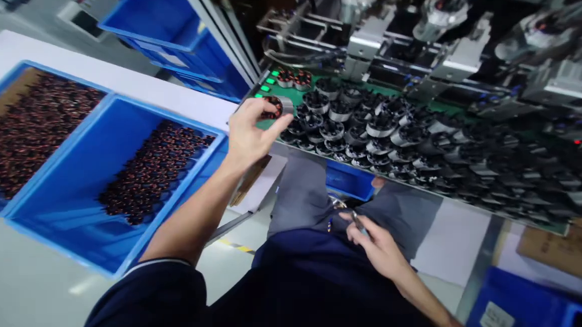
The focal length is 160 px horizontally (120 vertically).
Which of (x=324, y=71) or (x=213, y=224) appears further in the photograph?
(x=324, y=71)

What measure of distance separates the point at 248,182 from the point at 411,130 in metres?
0.75

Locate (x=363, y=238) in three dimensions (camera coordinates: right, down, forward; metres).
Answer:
(0.137, 0.189, 0.291)

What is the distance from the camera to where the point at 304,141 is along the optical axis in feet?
1.28

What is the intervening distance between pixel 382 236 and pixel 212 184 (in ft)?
1.12

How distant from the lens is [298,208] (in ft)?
1.44

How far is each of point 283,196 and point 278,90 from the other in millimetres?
416

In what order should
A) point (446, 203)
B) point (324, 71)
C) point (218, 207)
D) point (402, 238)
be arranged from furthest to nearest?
point (446, 203)
point (324, 71)
point (402, 238)
point (218, 207)

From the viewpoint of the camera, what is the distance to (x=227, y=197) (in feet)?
1.00

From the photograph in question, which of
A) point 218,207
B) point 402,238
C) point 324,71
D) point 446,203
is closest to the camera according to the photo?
point 218,207

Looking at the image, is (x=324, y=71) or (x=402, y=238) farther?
(x=324, y=71)

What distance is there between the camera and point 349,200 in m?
1.10

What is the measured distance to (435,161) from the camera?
0.28 metres

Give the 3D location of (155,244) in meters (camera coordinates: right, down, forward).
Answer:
(-0.224, 0.181, 0.293)

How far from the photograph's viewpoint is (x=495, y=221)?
17.98 inches

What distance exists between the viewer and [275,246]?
40.1 centimetres

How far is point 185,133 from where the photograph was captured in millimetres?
559

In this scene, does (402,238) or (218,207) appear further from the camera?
(402,238)

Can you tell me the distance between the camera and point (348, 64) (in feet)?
1.11

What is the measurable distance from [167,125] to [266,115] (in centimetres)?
48.4

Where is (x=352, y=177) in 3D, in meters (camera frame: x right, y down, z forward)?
(0.455, 0.139, 1.128)

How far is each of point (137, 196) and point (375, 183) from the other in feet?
3.54

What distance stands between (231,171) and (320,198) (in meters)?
0.30
